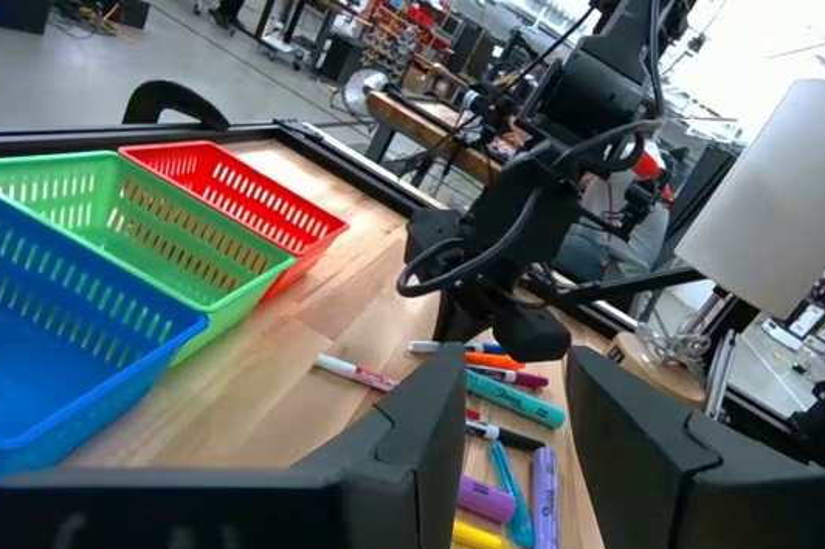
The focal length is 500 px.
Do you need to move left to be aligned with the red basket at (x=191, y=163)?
Yes.
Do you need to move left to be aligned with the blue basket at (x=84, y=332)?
Yes.
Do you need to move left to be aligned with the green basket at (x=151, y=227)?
Yes.
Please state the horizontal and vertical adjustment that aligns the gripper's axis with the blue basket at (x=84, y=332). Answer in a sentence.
The alignment correction needed for the blue basket at (x=84, y=332) in the gripper's own frame is 0.224 metres left and 0.061 metres down.
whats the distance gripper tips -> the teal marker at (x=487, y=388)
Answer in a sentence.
The distance separating the teal marker at (x=487, y=388) from the fingertips is 0.346 metres.
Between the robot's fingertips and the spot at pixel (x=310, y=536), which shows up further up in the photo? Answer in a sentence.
In the photo, the robot's fingertips appear further up.
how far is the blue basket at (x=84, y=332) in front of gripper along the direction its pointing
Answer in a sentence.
The forward distance from the fingertips along the tool axis to the blue basket at (x=84, y=332) is 0.146 metres.
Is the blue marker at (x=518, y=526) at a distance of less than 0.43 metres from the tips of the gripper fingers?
Yes.
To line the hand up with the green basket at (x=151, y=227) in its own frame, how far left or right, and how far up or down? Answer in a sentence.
The in-plane displacement from the gripper axis to the green basket at (x=151, y=227) amounts to 0.251 metres left and 0.030 metres down.
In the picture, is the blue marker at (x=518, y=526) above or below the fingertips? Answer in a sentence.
The blue marker at (x=518, y=526) appears below the fingertips in the picture.
